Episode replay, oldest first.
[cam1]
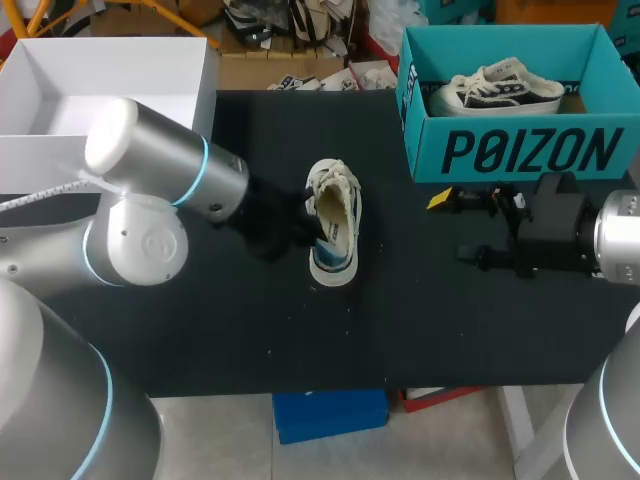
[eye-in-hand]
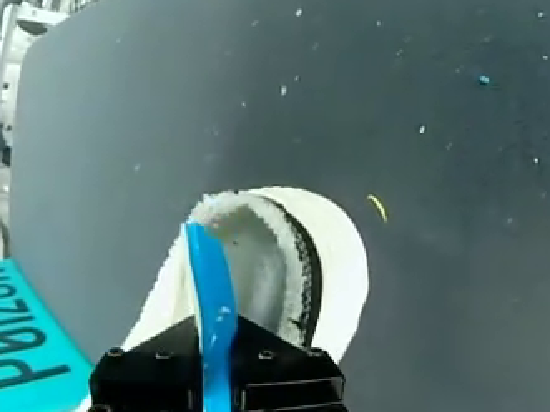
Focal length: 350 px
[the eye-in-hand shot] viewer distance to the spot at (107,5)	27.7 cm.
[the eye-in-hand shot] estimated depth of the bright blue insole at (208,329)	9.2 cm.
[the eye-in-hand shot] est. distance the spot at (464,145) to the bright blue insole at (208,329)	11.4 cm.
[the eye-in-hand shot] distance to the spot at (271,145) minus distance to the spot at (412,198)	3.8 cm.
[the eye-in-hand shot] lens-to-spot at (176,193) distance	21.8 cm.
